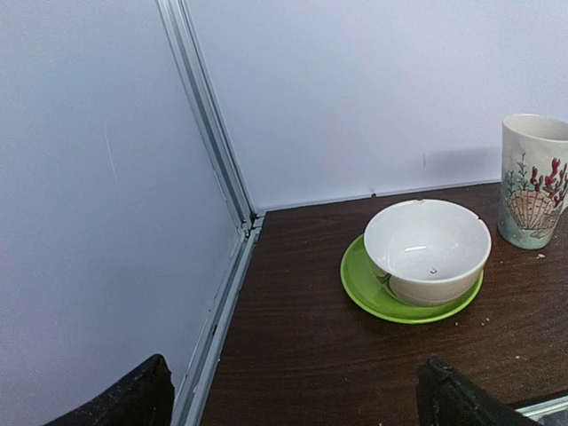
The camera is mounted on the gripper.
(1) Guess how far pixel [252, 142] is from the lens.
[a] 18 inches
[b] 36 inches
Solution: a
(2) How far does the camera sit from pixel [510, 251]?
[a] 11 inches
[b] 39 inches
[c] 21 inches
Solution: a
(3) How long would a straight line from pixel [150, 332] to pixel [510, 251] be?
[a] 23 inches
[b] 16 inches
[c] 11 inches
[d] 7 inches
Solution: b
